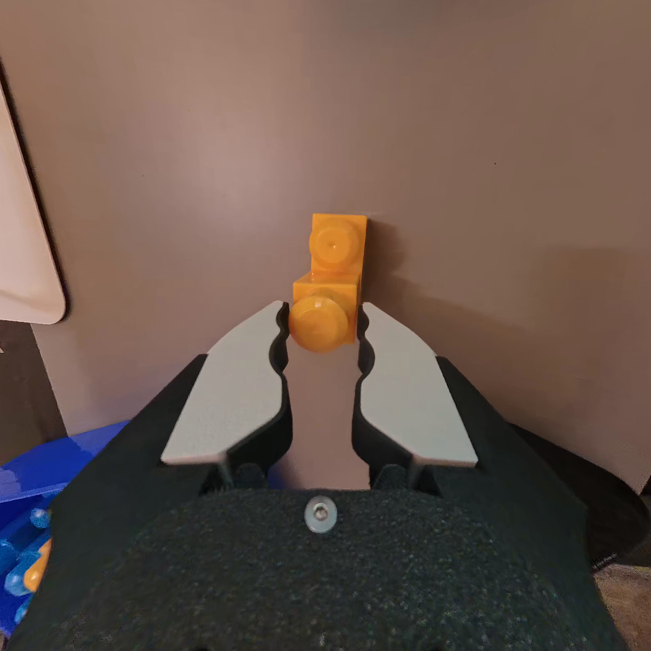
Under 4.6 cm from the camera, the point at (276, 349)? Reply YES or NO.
NO.
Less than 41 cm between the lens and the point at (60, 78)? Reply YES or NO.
YES.
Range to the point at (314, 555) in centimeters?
4.4
